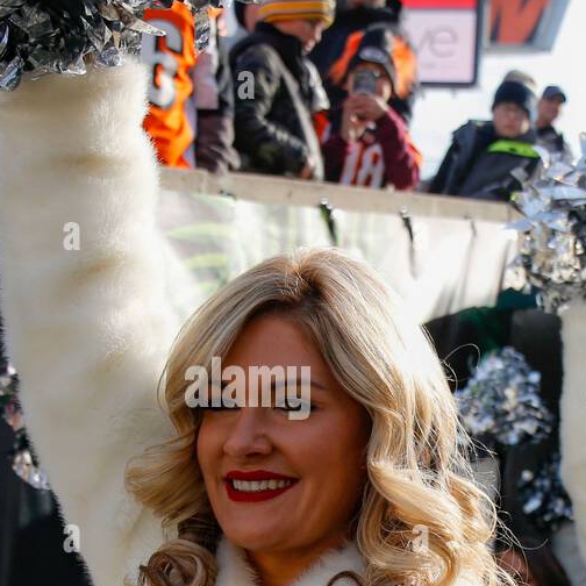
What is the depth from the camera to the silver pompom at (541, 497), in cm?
507.8
